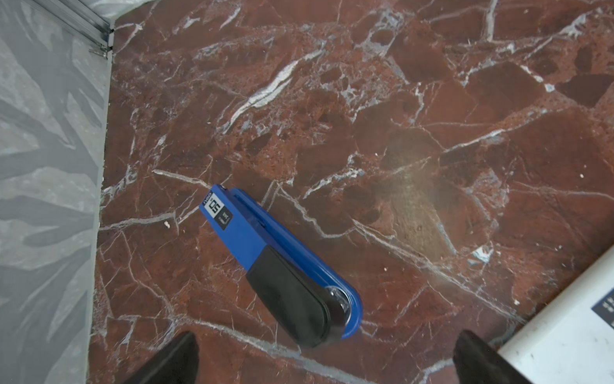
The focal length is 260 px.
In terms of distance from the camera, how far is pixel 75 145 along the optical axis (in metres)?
0.387

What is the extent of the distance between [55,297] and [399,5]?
0.476 meters

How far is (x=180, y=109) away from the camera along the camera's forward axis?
1.001 ft

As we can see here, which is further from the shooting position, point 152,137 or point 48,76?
point 48,76

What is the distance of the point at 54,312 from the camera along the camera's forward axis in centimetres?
32.5

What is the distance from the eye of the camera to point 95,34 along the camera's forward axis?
0.417 meters

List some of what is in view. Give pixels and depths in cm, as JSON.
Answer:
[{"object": "labelled remote", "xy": [609, 320], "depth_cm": 13.1}, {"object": "blue stapler", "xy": [277, 264], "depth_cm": 16.4}]

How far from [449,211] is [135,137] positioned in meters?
0.339

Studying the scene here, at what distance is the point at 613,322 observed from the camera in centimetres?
13.0

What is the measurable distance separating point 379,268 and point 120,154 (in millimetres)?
317

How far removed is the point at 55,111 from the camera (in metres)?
0.374

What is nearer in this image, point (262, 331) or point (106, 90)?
point (262, 331)

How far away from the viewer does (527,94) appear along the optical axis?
0.179 metres

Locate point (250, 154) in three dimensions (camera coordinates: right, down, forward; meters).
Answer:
(-0.053, -0.033, 0.257)

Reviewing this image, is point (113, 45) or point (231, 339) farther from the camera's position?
point (113, 45)

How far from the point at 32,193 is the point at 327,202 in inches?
14.11

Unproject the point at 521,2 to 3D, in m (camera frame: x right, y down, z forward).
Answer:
(0.167, -0.138, 0.194)

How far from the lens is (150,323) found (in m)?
0.258
